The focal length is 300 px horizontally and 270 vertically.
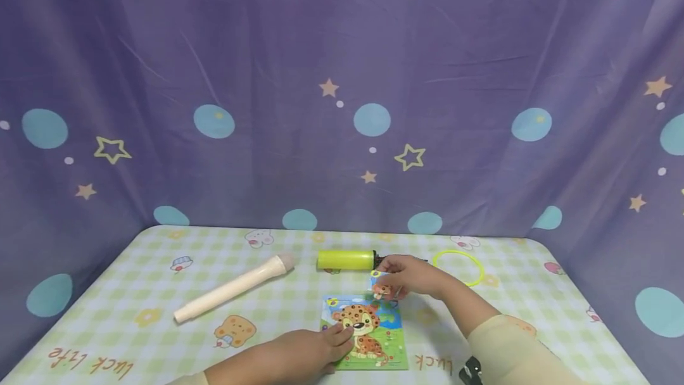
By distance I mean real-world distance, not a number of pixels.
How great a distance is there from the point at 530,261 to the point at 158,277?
32.21 inches

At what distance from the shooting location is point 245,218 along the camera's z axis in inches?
29.41

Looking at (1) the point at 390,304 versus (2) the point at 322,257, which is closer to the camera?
(1) the point at 390,304

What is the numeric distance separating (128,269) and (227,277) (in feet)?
0.704

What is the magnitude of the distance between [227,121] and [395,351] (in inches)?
21.67

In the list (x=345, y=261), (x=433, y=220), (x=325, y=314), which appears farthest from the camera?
(x=433, y=220)

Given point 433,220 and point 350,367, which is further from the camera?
point 433,220

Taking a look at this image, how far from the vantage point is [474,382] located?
0.408 meters

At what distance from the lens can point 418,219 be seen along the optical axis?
73.5 centimetres

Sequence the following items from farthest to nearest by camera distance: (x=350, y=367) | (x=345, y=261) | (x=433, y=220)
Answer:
(x=433, y=220) > (x=345, y=261) > (x=350, y=367)

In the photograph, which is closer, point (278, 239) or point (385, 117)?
point (385, 117)

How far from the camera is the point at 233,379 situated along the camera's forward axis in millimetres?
352

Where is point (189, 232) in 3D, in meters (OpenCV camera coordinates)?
(-0.377, 0.109, 0.763)

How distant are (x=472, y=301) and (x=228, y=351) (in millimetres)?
402

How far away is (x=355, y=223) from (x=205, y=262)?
34.9 cm

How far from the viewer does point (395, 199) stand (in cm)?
69.8

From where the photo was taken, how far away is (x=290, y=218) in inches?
29.07

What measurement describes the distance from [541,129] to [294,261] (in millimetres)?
593

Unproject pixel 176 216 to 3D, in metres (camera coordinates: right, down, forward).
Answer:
(-0.405, 0.065, 0.757)

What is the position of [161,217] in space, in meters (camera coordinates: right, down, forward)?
(-0.441, 0.069, 0.758)

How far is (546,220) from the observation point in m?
0.721

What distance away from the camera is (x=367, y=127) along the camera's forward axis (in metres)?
0.600

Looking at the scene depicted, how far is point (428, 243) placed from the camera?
732 mm
